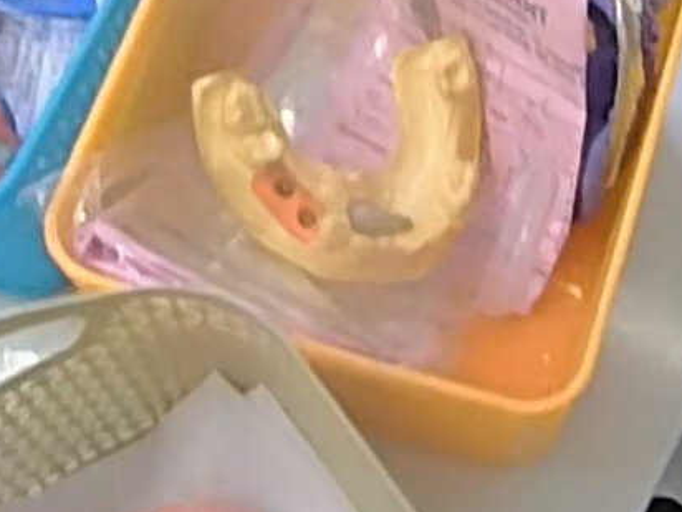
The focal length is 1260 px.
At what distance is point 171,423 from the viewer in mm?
329

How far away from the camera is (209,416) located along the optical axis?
1.060ft

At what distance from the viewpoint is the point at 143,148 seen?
33.0 centimetres

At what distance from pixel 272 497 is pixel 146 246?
0.07m

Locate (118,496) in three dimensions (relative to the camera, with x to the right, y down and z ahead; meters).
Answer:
(-0.056, 0.061, 0.326)

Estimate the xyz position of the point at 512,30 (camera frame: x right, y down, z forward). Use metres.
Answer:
(0.043, -0.056, 0.313)

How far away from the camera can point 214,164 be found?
31.8cm

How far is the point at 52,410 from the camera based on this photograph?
0.30 metres

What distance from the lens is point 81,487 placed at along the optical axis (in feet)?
1.08

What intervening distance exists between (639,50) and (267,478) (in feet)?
0.46

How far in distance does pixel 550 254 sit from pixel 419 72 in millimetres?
59

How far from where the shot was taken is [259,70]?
36.6 centimetres

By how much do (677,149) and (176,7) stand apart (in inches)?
5.92

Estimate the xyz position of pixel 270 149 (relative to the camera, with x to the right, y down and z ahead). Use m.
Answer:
(-0.017, -0.026, 0.312)

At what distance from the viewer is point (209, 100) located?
1.027 feet

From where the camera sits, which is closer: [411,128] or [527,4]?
[527,4]

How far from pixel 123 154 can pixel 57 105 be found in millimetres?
19

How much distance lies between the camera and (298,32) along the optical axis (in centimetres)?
36.9

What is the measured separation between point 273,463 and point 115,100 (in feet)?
0.32
